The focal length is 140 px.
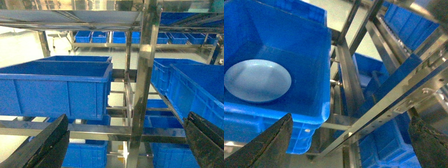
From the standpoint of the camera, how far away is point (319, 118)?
9.80 inches

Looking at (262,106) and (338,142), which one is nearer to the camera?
(262,106)

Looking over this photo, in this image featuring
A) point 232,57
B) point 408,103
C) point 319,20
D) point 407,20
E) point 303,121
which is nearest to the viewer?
point 303,121

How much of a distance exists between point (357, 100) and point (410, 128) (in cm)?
46.7

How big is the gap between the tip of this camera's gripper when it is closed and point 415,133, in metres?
0.043

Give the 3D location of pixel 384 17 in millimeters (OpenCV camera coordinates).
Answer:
(317, -483, 963)

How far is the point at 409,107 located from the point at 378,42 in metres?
0.412

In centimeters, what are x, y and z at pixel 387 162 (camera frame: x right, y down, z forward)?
(20.7, 31.8, 59.1)

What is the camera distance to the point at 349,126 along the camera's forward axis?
0.485 metres

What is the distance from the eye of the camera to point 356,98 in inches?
22.70

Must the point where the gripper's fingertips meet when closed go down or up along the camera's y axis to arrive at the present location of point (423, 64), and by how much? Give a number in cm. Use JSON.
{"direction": "up", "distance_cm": 6.9}

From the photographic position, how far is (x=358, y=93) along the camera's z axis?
58.8cm

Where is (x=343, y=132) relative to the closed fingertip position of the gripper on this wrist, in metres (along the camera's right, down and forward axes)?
(0.010, 0.149, 0.433)

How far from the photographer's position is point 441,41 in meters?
0.254

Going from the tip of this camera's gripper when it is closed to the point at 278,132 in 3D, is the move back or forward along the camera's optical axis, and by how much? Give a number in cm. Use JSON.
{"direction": "back", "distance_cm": 2.3}

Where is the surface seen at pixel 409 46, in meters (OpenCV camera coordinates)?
(0.357, -0.206, 0.697)

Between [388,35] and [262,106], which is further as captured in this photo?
[388,35]

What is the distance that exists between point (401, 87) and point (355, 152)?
0.604 m

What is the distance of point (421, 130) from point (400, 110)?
383 millimetres

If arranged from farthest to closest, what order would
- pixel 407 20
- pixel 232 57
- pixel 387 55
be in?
pixel 407 20 → pixel 387 55 → pixel 232 57

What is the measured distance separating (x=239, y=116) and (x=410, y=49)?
728 mm

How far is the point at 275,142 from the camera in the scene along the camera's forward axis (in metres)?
0.075

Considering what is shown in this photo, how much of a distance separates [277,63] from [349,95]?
1.031ft

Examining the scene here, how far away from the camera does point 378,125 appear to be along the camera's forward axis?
0.551 meters

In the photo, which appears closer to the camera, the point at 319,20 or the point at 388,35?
the point at 388,35

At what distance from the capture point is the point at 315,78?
557 mm

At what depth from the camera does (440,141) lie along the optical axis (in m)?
0.073
